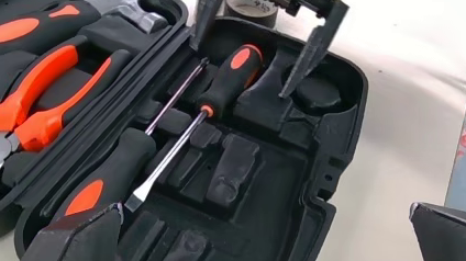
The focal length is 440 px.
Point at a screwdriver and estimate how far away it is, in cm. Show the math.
Pixel: (104, 189)
Edges: (122, 132), (151, 157)
Apparent size = sqrt((151 - 122)^2 + (157 - 132)^2) = 38 px
Physical size ≈ 2.1 cm
Depth = focal length * physical size / apparent size = 440 * 2.1 / 38 = 24.3 cm
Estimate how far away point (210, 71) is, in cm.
31.1
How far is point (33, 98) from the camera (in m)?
0.26
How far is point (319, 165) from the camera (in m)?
0.26
